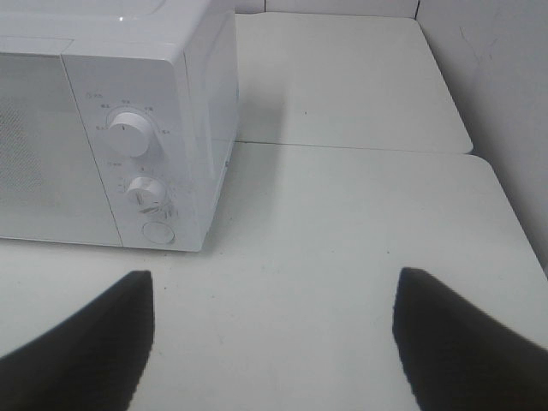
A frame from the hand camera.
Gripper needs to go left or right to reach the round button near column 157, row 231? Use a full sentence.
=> Compared with the jaws, the round button near column 157, row 231 is off to the left.
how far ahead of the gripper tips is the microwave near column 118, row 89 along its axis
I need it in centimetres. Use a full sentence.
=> Looking down the gripper's axis, the fingertips are behind the microwave near column 118, row 89 by 27.0 centimetres.
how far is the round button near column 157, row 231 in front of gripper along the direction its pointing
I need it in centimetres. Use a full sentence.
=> The fingertips would draw level with the round button near column 157, row 231 after a forward move of 33.2 centimetres.
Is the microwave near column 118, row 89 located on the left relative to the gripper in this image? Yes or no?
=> yes
